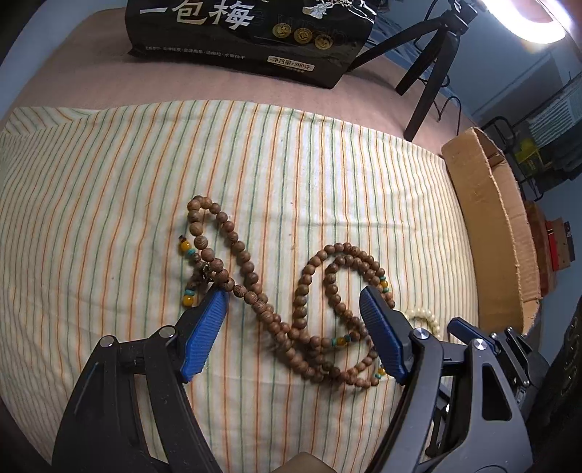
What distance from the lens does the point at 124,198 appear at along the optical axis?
0.106 metres

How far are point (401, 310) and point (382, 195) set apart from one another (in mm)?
92

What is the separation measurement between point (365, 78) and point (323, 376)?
337 millimetres

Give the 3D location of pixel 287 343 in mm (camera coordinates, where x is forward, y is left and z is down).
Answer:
(106, 2, 59)

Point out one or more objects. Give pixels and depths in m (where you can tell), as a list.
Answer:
- coiled wooden bead strand (301,301)
- striped cloth (108,181): 0.104 m

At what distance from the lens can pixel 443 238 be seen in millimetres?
188

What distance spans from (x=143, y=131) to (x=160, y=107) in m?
0.025

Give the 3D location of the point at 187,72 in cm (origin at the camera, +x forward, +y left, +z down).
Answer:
(15.2, 9.6, -14.5)

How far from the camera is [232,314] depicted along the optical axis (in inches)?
4.36

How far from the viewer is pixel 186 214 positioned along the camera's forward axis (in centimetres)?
11.8

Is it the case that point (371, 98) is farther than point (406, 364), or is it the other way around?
point (371, 98)

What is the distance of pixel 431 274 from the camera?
16.7 centimetres

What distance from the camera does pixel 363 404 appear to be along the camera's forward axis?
0.375 feet

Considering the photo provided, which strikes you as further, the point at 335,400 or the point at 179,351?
the point at 335,400

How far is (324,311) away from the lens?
12.7cm

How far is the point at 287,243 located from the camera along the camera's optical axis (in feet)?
0.437

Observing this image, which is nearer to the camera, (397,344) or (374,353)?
(397,344)

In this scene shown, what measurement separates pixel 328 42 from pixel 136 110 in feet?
0.573
